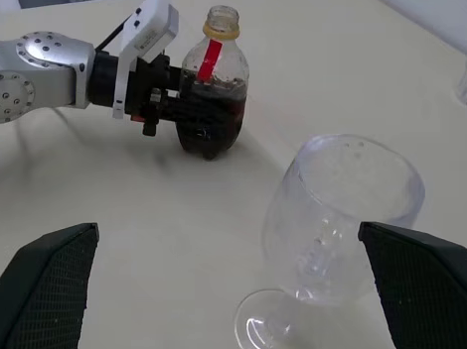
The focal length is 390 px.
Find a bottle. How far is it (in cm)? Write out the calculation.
Pixel: (216, 72)
Endpoints: (205, 158), (223, 6)
Span in the image = √((223 − 205)² + (158 − 6)²) = 153 px
True span ≈ 14.6 cm
Distance = focal length × true span ÷ span in the image = 390 × 14.6 ÷ 153 = 37.2 cm
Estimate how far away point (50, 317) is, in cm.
7.1
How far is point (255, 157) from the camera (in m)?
0.422
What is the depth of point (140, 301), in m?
0.305
